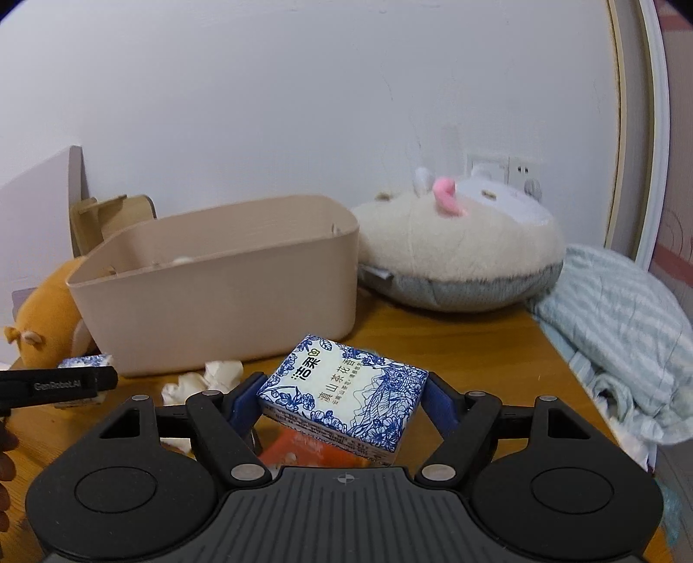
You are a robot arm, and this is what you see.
Query: Give an estimate of the distance between the spot at 280,239 and the cream plush @ 458,247. (in millimeters)
Result: around 248 mm
Query: Please tell me the depth of the spot at 280,239 as seen from the camera. (in millimeters)
Result: around 435 mm
Query: Could you tell me how far apart the spot at 584,162 and the spot at 306,367 really are, in millimeters?
Result: around 708 mm
Query: Is it the spot at 584,162 or the cream plush @ 458,247 that's closer to the camera?
Result: the cream plush @ 458,247
